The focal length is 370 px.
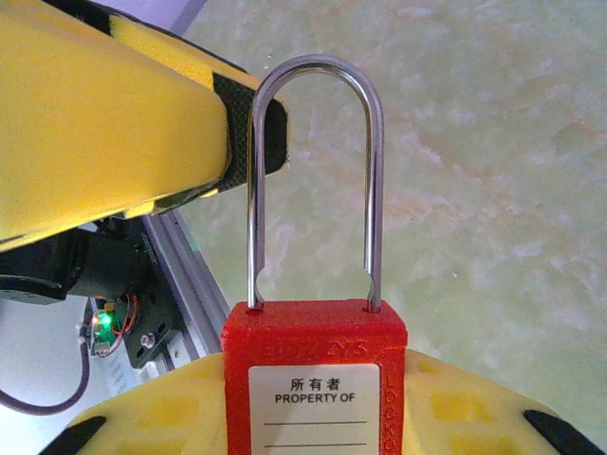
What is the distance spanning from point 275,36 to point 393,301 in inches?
11.42

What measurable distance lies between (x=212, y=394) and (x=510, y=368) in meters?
0.173

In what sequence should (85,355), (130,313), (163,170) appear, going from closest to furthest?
(163,170) → (130,313) → (85,355)

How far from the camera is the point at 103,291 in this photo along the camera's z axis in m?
0.350

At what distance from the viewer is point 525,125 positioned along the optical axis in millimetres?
214

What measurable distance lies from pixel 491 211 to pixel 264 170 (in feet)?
0.567

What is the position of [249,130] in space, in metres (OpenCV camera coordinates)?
(-0.012, -0.022, 0.082)

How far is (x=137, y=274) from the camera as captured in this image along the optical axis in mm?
368

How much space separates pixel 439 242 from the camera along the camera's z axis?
0.736 ft

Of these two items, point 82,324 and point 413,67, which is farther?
point 82,324

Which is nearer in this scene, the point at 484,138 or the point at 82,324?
the point at 484,138

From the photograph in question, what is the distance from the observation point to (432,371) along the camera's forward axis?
0.078 metres

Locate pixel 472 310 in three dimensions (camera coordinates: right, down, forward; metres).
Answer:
(0.092, 0.046, 0.204)

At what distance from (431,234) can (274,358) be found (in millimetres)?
177

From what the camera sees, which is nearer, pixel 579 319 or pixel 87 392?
pixel 579 319

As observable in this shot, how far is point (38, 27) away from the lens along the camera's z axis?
5.0 cm

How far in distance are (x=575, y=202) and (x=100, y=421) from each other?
0.222 m

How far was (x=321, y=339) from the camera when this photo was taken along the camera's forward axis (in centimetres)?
7.4

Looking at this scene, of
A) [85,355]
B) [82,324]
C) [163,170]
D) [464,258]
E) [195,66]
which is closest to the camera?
[163,170]

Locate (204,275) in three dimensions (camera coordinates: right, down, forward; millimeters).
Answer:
(-93, 43, 337)

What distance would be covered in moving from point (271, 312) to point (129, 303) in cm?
33.6

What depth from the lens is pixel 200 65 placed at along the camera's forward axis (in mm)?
91

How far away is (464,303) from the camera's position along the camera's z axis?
20.7 centimetres
